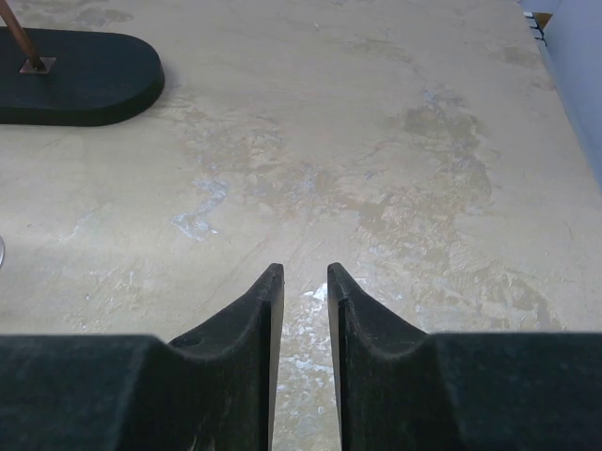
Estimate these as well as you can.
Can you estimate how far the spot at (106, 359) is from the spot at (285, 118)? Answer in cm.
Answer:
They're about 34 cm apart.
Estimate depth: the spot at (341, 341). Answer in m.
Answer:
That's 0.10 m.
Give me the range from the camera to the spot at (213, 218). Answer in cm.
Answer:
29 cm or so.
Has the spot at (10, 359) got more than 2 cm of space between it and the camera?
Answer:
Yes.
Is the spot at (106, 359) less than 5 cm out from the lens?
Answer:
Yes.
